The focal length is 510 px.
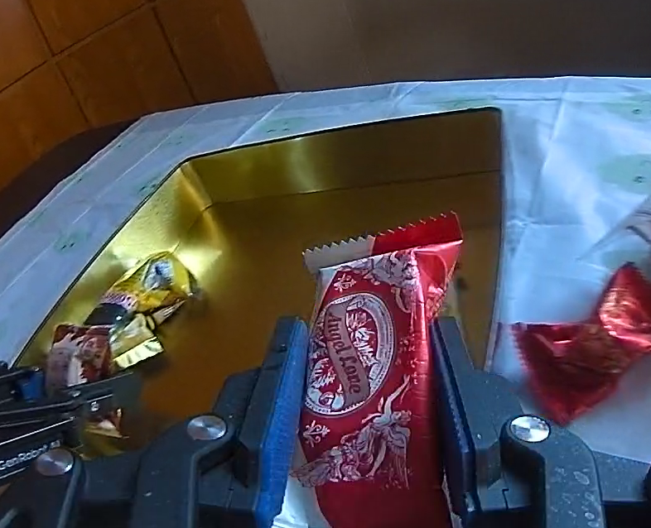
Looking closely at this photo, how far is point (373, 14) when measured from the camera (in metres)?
1.463

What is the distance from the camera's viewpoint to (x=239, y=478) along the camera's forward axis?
0.075m

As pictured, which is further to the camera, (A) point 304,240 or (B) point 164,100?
(B) point 164,100

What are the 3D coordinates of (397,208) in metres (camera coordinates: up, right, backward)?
(0.039, 0.051, -0.356)

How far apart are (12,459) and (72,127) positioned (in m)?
1.340

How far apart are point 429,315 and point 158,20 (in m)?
1.641

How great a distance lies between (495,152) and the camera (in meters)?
0.333

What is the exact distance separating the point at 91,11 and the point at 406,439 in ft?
5.065

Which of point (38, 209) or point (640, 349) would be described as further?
point (38, 209)

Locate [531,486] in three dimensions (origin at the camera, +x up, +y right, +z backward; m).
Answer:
(-0.035, 0.030, -0.068)

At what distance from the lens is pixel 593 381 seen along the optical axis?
0.197m

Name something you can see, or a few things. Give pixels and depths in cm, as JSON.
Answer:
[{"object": "red twisted candy", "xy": [596, 348], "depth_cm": 19.5}]

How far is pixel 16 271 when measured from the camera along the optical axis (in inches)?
21.37

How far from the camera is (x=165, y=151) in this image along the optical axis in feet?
2.139

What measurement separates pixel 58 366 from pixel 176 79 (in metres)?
1.486

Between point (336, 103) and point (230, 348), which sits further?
point (336, 103)

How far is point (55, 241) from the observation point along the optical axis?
565 mm

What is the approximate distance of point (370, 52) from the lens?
1570 mm
